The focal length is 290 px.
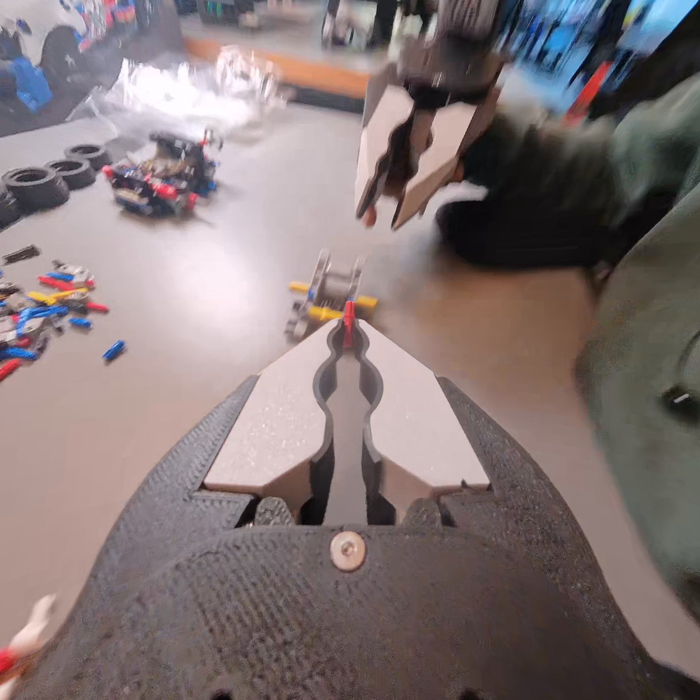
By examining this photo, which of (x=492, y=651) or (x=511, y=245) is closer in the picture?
(x=492, y=651)

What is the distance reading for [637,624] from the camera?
0.481 feet

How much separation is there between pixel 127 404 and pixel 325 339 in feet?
0.498

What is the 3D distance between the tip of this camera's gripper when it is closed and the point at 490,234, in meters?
0.252

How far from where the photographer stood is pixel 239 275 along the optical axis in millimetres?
266

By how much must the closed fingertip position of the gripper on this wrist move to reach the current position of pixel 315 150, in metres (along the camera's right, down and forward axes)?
(-0.053, -0.293, 0.299)

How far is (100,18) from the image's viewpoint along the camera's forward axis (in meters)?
0.397

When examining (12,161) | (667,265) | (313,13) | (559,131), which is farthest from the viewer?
(313,13)

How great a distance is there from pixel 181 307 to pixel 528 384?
282 millimetres

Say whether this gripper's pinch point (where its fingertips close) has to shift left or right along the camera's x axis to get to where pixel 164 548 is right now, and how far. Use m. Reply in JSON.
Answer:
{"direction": "left", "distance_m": 0.034}

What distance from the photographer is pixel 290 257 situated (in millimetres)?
291

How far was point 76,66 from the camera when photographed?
15.62 inches

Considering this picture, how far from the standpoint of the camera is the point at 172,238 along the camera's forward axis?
0.288 m

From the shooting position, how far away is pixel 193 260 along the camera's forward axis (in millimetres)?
272

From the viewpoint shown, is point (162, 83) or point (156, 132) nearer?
point (156, 132)

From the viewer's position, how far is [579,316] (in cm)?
28.4

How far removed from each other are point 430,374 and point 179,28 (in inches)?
28.35

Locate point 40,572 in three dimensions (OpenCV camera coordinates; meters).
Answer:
(-0.139, 0.100, 0.132)

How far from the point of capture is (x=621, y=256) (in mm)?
325

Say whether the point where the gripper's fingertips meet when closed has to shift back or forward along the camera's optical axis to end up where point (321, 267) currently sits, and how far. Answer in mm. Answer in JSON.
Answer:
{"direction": "forward", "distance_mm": 95}

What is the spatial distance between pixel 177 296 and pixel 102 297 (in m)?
0.055

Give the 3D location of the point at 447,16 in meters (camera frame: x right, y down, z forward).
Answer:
(0.070, -0.239, 0.211)

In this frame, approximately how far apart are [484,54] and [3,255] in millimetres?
415

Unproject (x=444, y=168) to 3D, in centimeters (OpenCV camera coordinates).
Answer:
(6.5, -12.4, 20.1)

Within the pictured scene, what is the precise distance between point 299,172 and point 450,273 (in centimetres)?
25.7

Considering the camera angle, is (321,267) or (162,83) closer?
(321,267)

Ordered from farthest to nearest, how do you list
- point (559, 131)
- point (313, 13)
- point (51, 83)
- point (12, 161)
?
1. point (313, 13)
2. point (51, 83)
3. point (12, 161)
4. point (559, 131)
